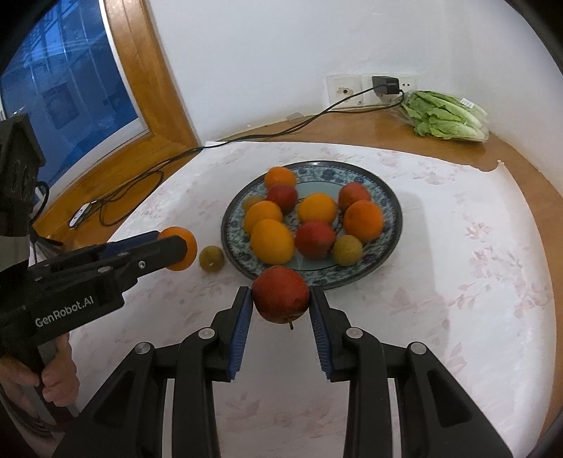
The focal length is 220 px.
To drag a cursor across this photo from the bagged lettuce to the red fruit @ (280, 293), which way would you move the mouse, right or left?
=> Left
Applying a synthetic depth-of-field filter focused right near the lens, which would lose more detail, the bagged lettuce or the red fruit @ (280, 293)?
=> The bagged lettuce
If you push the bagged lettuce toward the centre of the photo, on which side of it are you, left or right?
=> Right
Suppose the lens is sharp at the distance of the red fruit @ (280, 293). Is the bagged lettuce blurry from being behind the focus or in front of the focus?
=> Behind the focus
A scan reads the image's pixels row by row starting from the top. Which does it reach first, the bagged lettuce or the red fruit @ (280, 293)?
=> The bagged lettuce
